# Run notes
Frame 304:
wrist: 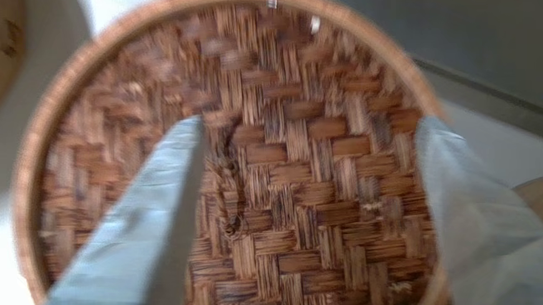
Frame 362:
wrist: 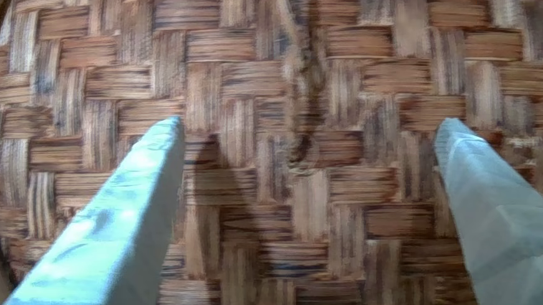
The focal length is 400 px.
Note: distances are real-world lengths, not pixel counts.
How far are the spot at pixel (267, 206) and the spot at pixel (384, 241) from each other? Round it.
0.04 m.
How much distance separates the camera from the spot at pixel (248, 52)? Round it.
0.15 m.
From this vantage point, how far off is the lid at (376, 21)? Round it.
0.15 m.
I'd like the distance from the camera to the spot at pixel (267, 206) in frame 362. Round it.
0.15 m.
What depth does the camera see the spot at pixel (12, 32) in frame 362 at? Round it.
0.16 m.
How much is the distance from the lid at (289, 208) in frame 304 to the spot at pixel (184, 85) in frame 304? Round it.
0.10 m.
